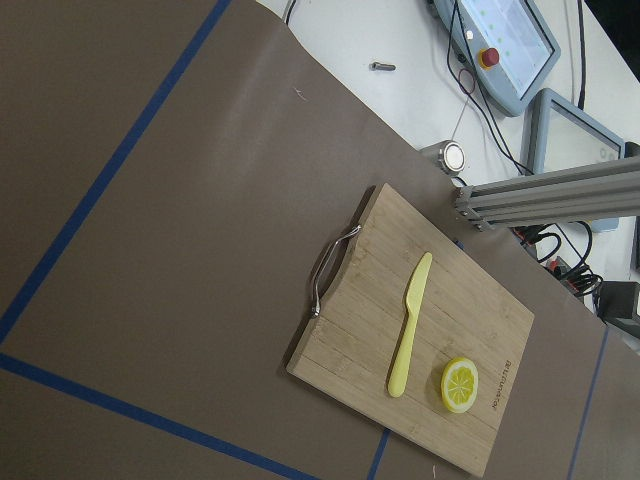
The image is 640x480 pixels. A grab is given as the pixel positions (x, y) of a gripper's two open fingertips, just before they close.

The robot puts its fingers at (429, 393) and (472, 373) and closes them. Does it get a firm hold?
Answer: Yes

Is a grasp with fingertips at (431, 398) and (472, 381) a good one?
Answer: Yes

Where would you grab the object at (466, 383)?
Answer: [[444, 419], [458, 347]]

